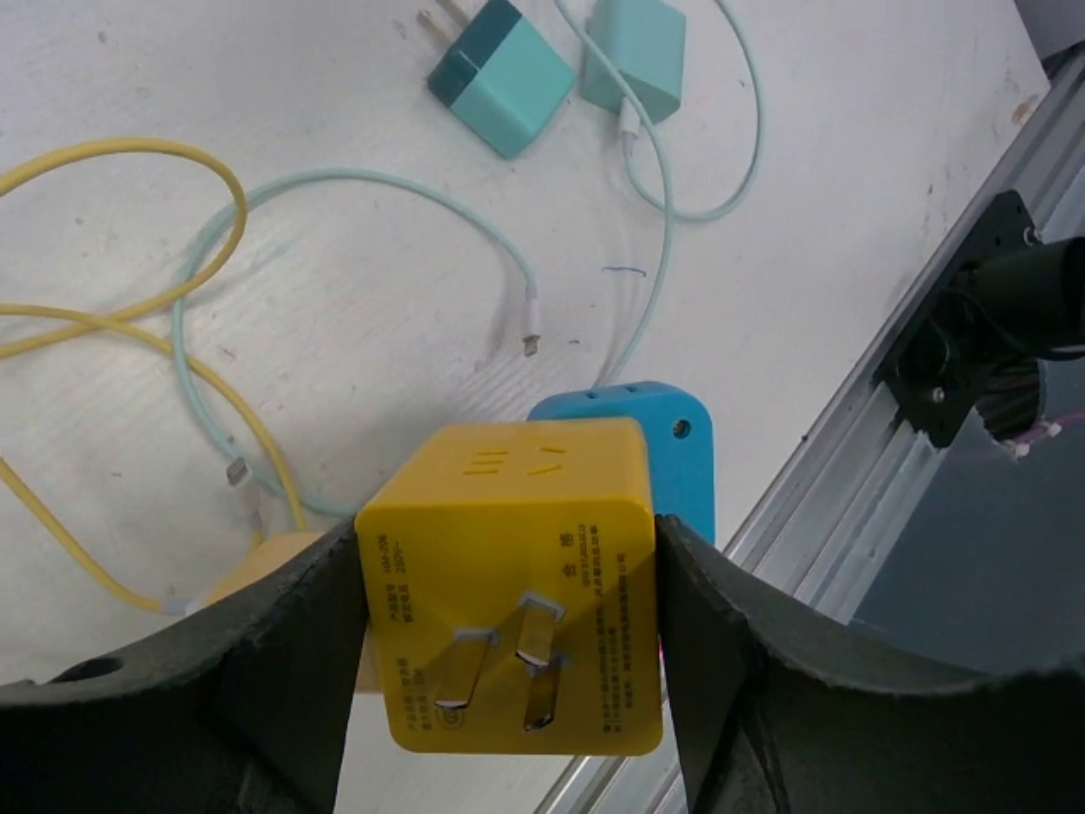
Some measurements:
check: width of the yellow cube-shaped plastic adapter seen at (509, 492) < 8cm? Yes or no?
Answer:
Yes.
I need to know which is nearer the camera, the yellow cube-shaped plastic adapter seen at (509, 492) or the dark teal plug seen at (500, 77).
Answer:
The yellow cube-shaped plastic adapter.
If you stretched a string from the light teal charger seen at (636, 60) straight to the yellow cube-shaped plastic adapter seen at (509, 492), how long would it be? In cm, please.
Answer:
22.5cm.
When you look at this photo, can you tell me which of the two, the light teal charger seen at (636, 60) or the white table seen at (814, 255), is positioned farther away from the camera that took it?
Answer:
The white table.
